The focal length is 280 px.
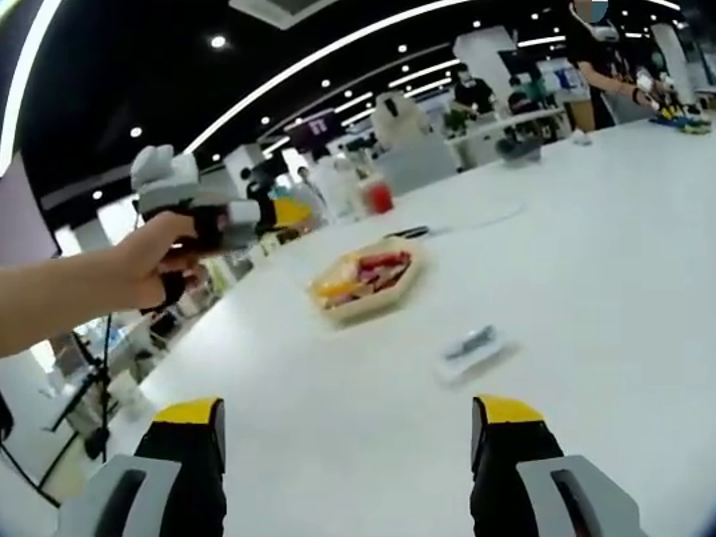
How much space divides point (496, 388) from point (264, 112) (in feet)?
19.870

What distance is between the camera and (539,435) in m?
0.065

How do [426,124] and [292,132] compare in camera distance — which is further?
[292,132]

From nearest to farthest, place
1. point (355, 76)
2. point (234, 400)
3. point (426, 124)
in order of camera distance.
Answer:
1. point (234, 400)
2. point (426, 124)
3. point (355, 76)

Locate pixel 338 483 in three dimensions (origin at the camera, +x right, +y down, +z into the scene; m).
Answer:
(-0.014, 0.170, 0.176)

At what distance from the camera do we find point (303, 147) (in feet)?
9.170

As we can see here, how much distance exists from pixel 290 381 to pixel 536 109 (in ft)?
13.115

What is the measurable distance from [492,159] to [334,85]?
4042 mm

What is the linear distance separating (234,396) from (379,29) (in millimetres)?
5008

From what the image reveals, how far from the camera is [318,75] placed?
168.96 inches

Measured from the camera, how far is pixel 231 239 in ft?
0.853

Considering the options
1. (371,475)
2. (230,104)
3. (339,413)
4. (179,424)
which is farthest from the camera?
(230,104)

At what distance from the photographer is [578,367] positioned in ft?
0.538

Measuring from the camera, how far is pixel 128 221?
12.397ft

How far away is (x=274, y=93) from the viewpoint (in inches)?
168.23

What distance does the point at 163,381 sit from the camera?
1.606 ft

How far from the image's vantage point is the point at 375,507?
0.146 metres

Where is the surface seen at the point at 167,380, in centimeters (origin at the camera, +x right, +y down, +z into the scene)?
(-42.3, 25.1, 48.9)

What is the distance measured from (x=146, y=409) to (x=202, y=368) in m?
0.168

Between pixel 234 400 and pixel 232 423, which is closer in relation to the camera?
pixel 232 423

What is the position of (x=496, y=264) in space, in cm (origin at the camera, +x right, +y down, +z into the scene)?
(18.9, -0.6, 35.4)

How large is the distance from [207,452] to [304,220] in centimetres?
26.6

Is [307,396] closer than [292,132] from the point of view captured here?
Yes
